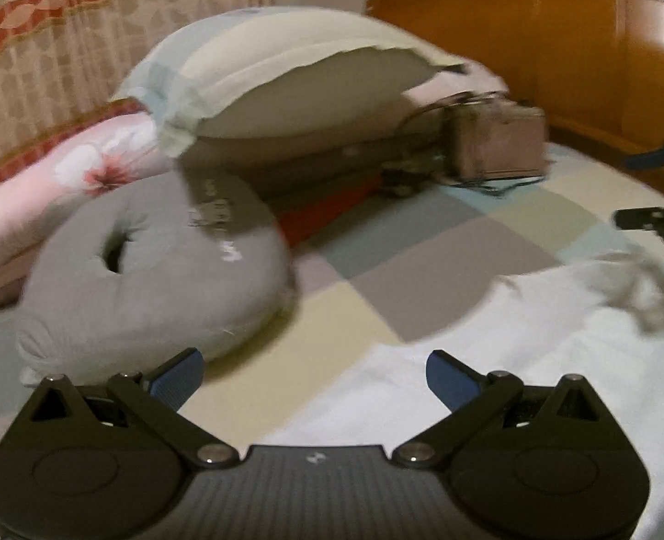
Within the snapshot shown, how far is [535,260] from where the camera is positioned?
36.0cm

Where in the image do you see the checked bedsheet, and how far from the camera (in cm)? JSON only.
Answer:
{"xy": [434, 246], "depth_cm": 40.1}

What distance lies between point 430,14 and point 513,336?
1.176 metres

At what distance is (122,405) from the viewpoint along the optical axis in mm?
74

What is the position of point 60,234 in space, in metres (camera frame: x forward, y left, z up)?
(0.334, 0.344, 0.046)

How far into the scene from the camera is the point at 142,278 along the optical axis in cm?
28.8

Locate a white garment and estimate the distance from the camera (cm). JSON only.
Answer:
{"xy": [525, 342], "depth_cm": 26.0}

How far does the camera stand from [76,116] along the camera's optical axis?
1.439 metres

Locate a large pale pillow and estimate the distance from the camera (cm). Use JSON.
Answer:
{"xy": [300, 81], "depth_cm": 32.1}

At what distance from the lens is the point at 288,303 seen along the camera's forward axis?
0.341 meters

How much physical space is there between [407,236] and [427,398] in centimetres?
23.6

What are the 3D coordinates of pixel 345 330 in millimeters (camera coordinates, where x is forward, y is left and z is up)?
(315, -13, -56)

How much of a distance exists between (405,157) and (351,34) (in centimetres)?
28.9

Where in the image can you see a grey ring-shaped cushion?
[158, 274]

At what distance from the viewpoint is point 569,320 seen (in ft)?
0.869

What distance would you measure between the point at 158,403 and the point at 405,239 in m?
0.378

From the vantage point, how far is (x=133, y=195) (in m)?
0.384

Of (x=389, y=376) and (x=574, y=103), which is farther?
(x=574, y=103)

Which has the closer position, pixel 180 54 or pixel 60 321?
pixel 60 321

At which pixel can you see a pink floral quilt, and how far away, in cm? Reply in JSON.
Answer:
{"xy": [66, 176], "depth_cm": 37.5}

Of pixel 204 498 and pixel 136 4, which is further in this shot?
pixel 136 4

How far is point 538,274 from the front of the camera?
12.89 inches
